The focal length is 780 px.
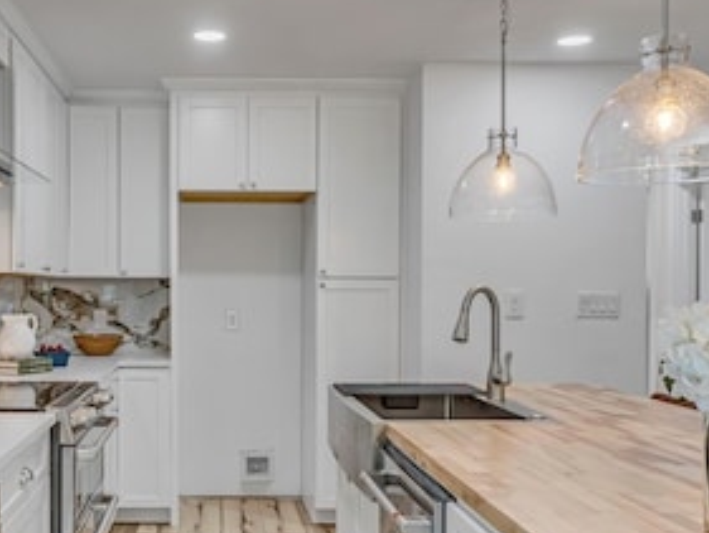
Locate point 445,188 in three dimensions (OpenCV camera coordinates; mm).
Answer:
(425, -386, 4088)

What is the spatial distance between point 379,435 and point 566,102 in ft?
8.53

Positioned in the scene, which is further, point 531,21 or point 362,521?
point 531,21

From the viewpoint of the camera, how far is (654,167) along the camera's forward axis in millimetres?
2280

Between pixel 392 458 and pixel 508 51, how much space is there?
2.49 metres

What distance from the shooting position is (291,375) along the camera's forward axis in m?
4.76

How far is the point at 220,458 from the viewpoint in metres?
4.69

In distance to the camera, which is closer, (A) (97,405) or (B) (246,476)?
(A) (97,405)

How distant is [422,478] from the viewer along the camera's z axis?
74.9 inches

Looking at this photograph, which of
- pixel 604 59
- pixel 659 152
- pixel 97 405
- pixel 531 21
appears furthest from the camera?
pixel 604 59

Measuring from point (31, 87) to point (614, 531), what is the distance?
10.2 feet

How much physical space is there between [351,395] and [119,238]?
6.58ft

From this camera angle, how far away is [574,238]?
423 cm

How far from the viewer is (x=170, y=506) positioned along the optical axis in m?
4.04

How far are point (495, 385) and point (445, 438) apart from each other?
33.8 inches

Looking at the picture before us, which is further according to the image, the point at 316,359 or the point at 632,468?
the point at 316,359

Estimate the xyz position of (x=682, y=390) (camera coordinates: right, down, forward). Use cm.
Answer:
(48, 19, 126)

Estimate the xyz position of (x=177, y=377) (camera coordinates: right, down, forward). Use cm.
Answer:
(-99, 62, 417)

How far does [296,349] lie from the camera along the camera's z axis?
4.77 metres

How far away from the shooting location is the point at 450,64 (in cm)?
411

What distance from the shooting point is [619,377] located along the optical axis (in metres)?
4.25

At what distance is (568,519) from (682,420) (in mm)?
1337

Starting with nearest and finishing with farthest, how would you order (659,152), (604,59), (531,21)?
(659,152) < (531,21) < (604,59)
